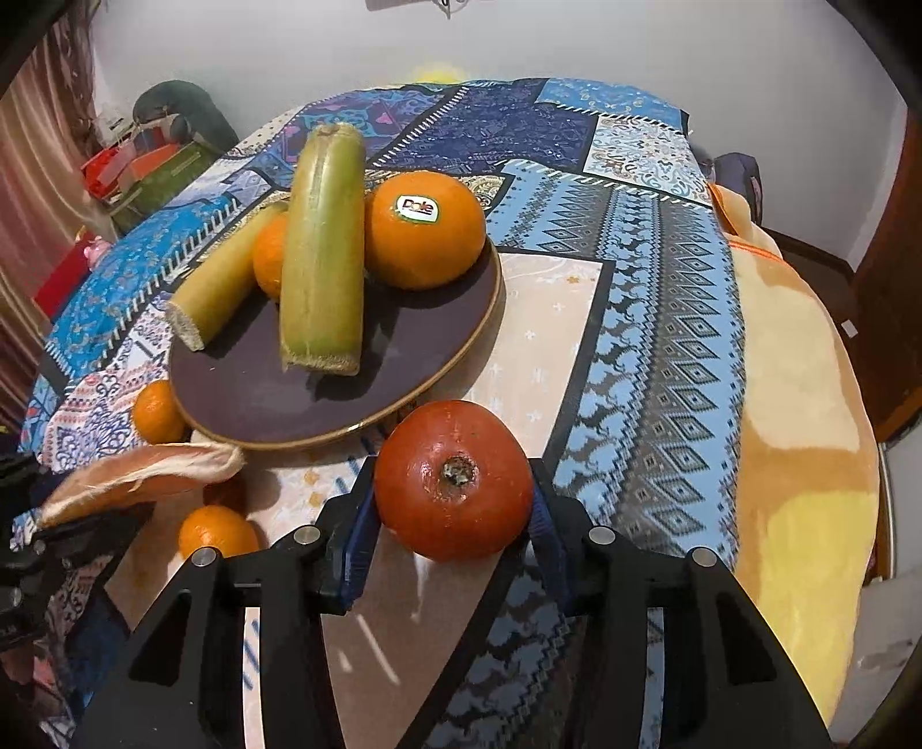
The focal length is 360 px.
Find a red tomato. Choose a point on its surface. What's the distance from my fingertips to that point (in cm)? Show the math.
Where the fingertips would meet: pixel (453, 480), depth ≈ 12.9 cm
Red tomato: pixel (453, 474), depth ≈ 8.8 cm
Ahead = object depth - fingertip depth = 8.8 - 12.9 = -4.1 cm
Right of the fingertips ≈ 0.0 cm
Down from the fingertips ≈ -1.3 cm
Total distance = sqrt(ahead^2 + right^2 + down^2) = sqrt((-4.1)^2 + 0.0^2 + (-1.3)^2) = 4.3 cm
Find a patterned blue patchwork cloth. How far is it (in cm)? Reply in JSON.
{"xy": [584, 170], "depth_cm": 26.2}
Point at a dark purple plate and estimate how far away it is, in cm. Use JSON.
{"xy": [235, 393], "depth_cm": 15.3}
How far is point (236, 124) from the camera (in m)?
1.008
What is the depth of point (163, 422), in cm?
13.9
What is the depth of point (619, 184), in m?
0.245
